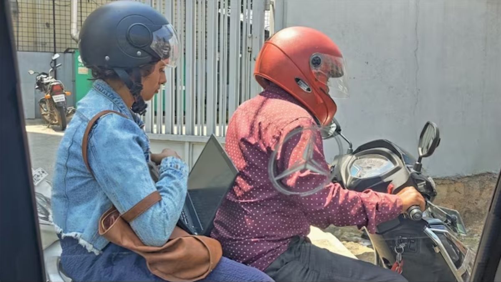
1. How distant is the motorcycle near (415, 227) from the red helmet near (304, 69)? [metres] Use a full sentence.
The Euclidean distance from the red helmet near (304, 69) to the motorcycle near (415, 227) measures 0.629 m.
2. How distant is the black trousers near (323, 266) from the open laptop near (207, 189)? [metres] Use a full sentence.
The Euclidean distance from the open laptop near (207, 189) to the black trousers near (323, 266) measures 0.423 m.
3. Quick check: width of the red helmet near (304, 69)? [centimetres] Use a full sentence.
The span of the red helmet near (304, 69) from edge to edge is 20.7 cm.
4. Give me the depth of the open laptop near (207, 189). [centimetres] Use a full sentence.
The z-distance from the camera to the open laptop near (207, 189) is 226.1 cm.
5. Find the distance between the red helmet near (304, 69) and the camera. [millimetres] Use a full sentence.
From the viewpoint of this photo, the red helmet near (304, 69) is 2293 mm away.
